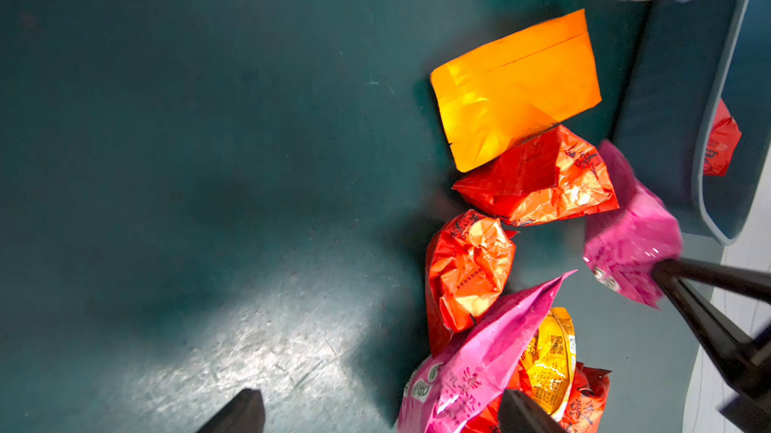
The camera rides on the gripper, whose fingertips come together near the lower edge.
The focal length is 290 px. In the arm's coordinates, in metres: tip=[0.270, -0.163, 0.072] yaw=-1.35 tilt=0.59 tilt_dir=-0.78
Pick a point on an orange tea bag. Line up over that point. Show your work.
Orange tea bag: at (521, 83)
Spot straight below the gripper: (324, 332)
Gap right in the picture ≈ 0.112 m
Gap up in the picture ≈ 0.125 m
Picture right, in the arm's axes = (cos(yaw), sin(yaw)) = (cos(-1.35), sin(-1.35)) = (0.219, -0.976)
Picture up, in the arm's axes = (-sin(yaw), cos(yaw)) = (0.976, 0.219)
Move = gap right × picture right + gap up × picture up = 0.112 × (0.219, -0.976) + 0.125 × (0.976, 0.219) = (0.147, -0.082) m
Goal = tip + move = (0.270, -0.163) + (0.147, -0.082) = (0.417, -0.245) m
Length of the move = √(0.147² + (-0.082)²) = 0.168 m
Already lined up (within 0.02 m)? 0.168 ≥ 0.02, so no
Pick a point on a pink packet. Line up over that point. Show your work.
Pink packet: at (459, 380)
Spot straight below the gripper: (324, 332)
Gap right in the picture ≈ 0.056 m
Gap up in the picture ≈ -0.021 m
Picture right, in the arm's axes = (cos(yaw), sin(yaw)) = (cos(-1.35), sin(-1.35)) = (0.219, -0.976)
Picture up, in the arm's axes = (-sin(yaw), cos(yaw)) = (0.976, 0.219)
Move = gap right × picture right + gap up × picture up = 0.056 × (0.219, -0.976) + (-0.021) × (0.976, 0.219) = (-0.008, -0.059) m
Goal = tip + move = (0.270, -0.163) + (-0.008, -0.059) = (0.262, -0.222) m
Length of the move = √((-0.008)² + (-0.059)²) = 0.060 m
Already lined up (within 0.02 m)? 0.060 ≥ 0.02, so no
